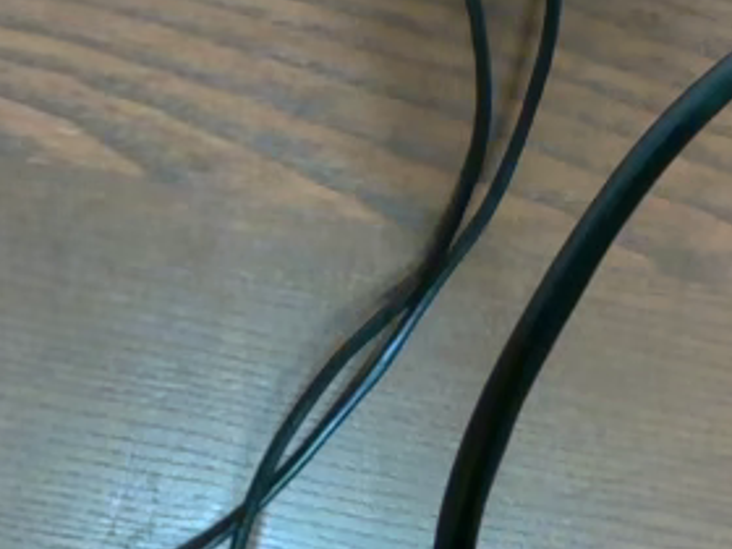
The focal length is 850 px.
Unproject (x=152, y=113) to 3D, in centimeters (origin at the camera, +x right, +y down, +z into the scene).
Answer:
(-6.3, -4.8, 26.4)

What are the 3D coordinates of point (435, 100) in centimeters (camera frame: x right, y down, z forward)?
(2.2, -5.3, 26.4)

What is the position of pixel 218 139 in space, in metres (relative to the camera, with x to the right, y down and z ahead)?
(-0.044, -0.040, 0.264)

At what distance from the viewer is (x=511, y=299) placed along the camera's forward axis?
0.263m

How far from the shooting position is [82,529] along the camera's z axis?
26.4cm

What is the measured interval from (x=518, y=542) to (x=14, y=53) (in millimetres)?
214

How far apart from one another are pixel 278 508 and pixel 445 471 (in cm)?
5.3

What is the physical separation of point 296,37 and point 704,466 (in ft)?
0.610

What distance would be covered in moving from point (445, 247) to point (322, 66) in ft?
0.217

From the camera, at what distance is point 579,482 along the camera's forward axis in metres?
0.263

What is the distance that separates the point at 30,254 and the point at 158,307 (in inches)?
1.60

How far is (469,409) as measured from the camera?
0.863ft

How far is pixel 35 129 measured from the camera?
265 millimetres

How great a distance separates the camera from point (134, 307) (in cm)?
26.4

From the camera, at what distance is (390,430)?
0.864 feet

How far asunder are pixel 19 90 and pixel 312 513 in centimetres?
15.5

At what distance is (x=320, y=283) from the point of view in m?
0.264

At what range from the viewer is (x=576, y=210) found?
263mm
